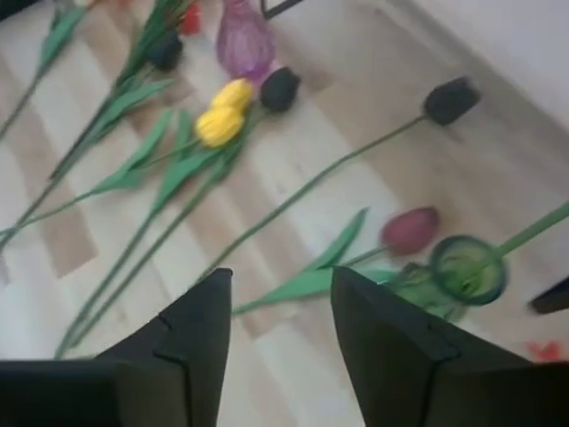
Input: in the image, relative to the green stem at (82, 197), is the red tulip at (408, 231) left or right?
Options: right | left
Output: right
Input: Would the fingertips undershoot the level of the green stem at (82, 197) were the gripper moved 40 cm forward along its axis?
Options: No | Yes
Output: No
